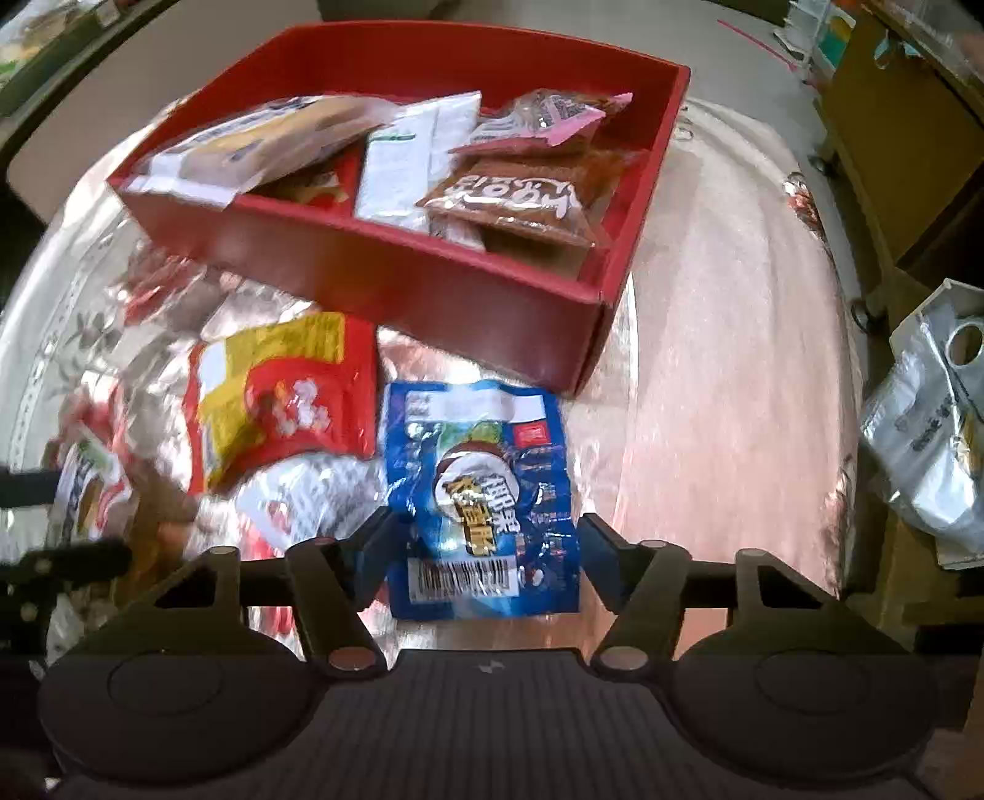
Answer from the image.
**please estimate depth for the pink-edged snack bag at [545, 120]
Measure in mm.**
Approximately 178 millimeters.

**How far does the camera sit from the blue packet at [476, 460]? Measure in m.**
The depth is 0.16 meters.

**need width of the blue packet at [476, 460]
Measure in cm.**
I'd put it at 6 centimeters.

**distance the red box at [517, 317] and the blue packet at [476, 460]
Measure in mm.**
It's about 51 millimeters.

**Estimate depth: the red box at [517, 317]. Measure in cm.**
That's 14 centimeters.

